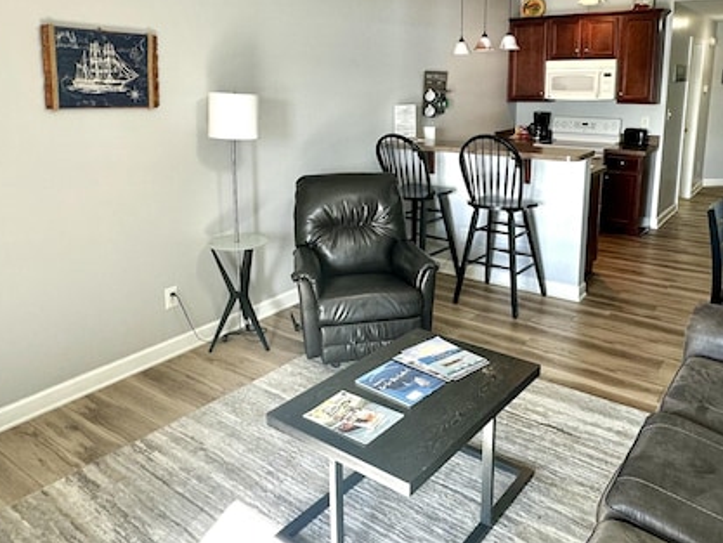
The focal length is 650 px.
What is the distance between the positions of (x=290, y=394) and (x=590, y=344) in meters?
1.82

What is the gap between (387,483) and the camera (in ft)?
5.81

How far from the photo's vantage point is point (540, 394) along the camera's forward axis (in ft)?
10.5

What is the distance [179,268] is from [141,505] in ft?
5.07

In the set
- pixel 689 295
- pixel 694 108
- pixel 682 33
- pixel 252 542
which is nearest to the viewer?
pixel 252 542

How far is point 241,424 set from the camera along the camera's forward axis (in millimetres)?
2991

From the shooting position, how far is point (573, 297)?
181 inches

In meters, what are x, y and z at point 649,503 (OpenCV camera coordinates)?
(0.73, 0.59, 1.63)

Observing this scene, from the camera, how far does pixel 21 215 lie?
2.94 meters

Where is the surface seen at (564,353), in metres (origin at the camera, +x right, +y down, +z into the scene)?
(1.18, 0.47, 3.71)

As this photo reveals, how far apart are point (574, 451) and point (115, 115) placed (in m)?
2.65

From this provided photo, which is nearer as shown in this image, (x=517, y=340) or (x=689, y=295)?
(x=517, y=340)

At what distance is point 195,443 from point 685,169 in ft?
25.2

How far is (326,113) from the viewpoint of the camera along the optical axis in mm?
4503

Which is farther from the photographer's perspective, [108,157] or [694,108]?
[694,108]

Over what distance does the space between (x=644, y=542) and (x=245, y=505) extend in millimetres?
1431

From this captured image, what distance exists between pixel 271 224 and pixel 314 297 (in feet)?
3.40

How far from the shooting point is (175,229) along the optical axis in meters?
3.63

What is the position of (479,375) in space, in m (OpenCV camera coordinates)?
(0.43, 0.37, 2.32)

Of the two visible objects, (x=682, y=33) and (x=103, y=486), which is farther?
(x=682, y=33)

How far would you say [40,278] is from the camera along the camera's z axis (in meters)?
3.06

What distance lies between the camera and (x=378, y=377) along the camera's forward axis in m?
2.30

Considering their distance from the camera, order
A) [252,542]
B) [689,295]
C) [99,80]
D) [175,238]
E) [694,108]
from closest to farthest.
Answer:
[252,542]
[99,80]
[175,238]
[689,295]
[694,108]
